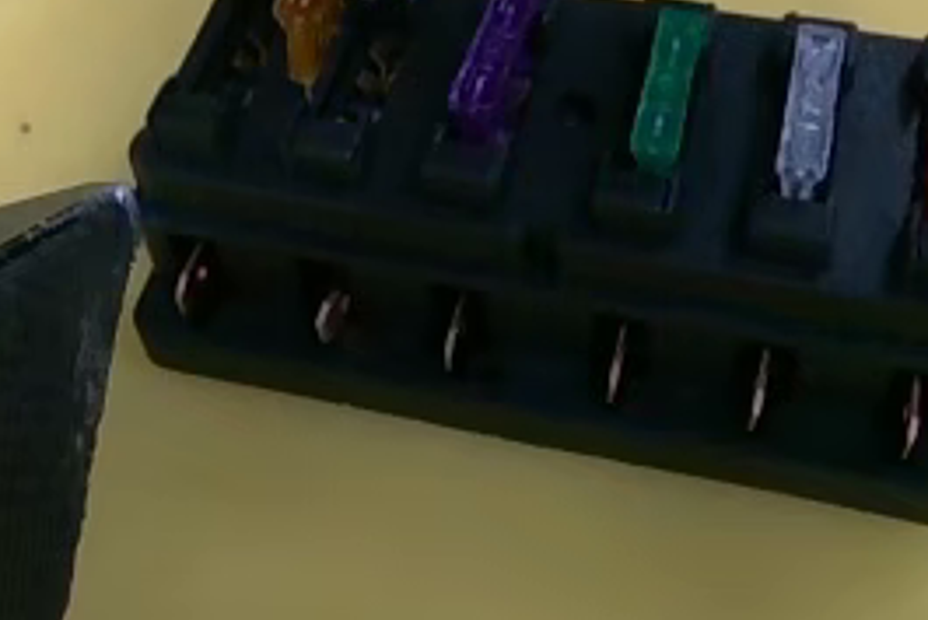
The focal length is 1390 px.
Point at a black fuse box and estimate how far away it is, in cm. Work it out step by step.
Location: (534, 288)
Opposite edges: (567, 446), (658, 0)
Span in the image = sqrt((658 - 567)^2 + (446 - 0)^2) = 455 px
True span: about 5.1 cm
Depth = focal length * true span / span in the image = 1390 * 5.1 / 455 = 15.6 cm
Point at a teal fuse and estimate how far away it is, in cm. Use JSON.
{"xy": [681, 26], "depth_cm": 15.2}
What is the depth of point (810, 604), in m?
0.146
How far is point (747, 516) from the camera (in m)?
0.153
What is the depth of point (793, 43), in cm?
15.2
